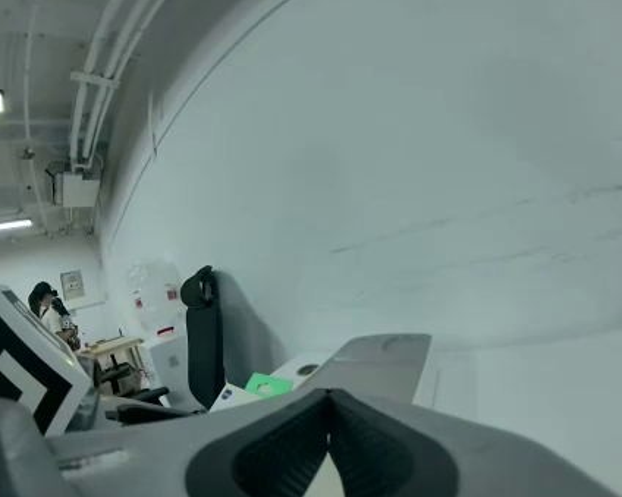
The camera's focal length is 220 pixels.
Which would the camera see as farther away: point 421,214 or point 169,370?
point 169,370
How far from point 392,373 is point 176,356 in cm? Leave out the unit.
129.9
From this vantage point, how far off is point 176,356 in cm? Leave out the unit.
110.9
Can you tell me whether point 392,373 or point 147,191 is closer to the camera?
point 392,373
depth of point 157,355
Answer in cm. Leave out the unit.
103.7
